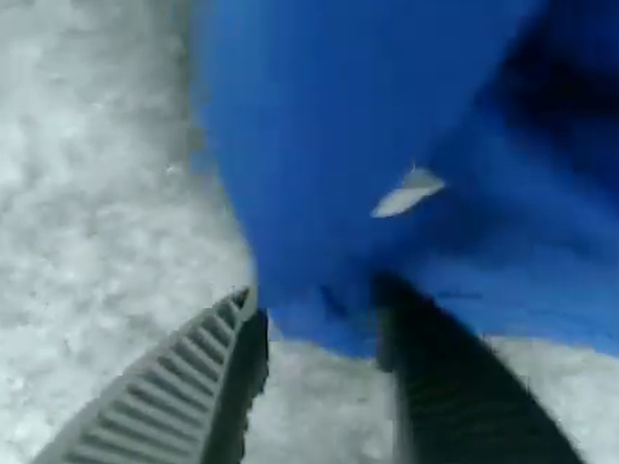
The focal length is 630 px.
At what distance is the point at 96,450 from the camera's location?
0.284ft

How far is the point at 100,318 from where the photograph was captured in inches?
5.68

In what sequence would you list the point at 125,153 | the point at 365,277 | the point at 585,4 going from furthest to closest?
the point at 365,277 > the point at 125,153 > the point at 585,4

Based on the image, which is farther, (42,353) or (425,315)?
(42,353)

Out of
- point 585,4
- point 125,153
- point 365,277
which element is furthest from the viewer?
point 365,277

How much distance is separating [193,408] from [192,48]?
0.054m

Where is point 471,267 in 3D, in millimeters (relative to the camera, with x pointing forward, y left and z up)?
(131, -34, -7)

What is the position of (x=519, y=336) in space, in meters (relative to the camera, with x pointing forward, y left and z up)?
(0.149, -0.049, -0.024)

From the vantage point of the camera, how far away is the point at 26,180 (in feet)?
0.385

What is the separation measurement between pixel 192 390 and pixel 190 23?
0.183ft

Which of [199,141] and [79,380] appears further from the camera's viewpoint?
[79,380]

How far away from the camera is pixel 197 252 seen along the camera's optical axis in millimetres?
130

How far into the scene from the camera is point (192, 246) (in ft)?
0.423

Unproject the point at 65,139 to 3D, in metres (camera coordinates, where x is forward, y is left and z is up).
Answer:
(0.111, 0.042, 0.016)

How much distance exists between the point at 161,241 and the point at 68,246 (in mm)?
19

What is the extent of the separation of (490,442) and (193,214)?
67 millimetres

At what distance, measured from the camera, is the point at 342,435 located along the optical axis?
0.592 feet

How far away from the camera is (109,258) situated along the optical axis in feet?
0.431

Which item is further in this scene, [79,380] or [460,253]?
[79,380]

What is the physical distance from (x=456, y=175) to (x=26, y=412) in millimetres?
127

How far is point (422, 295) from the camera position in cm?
13.0

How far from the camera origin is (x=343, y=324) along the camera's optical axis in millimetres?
144

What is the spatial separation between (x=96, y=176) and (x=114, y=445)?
5.0 centimetres
